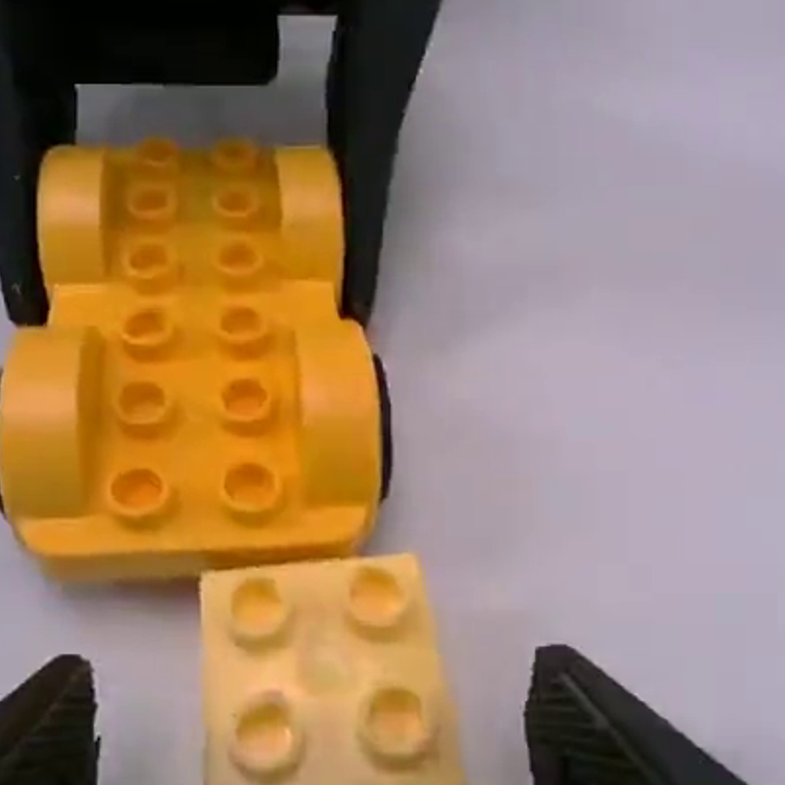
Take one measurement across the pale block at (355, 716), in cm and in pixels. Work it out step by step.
Physical size ≈ 3.1 cm
Edge pixels: (205, 723), (454, 712)
Size in pixels = √((454 - 205)² + (723 - 712)²) = 249 px
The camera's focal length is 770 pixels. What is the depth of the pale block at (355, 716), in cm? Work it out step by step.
Depth = focal length · physical size / size in pixels = 770 · 3.1 / 249 = 9.6 cm
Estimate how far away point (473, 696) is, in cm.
12.1
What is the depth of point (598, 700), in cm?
7.6
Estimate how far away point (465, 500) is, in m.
0.14
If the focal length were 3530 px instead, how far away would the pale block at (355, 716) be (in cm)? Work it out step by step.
Depth = focal length · physical size / size in pixels = 3530 · 3.1 / 249 = 43.9 cm
